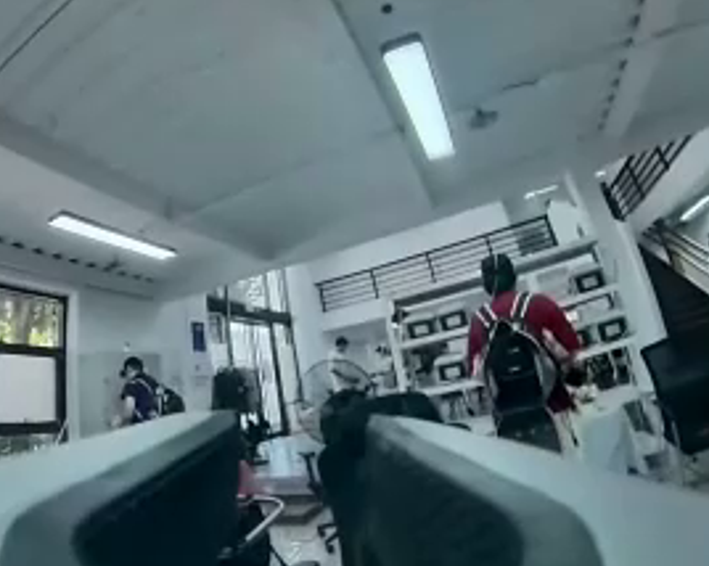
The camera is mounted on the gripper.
In this image, the depth of pixel (493, 48) is roughly 2.19 meters.
Pixel (591, 273) lies at a distance from pixel (123, 194) of about 3.81 meters.
The camera sees pixel (59, 133) at a depth of 1.97 meters.
Between pixel (27, 167) and pixel (591, 273), the object deeper in the scene is pixel (591, 273).
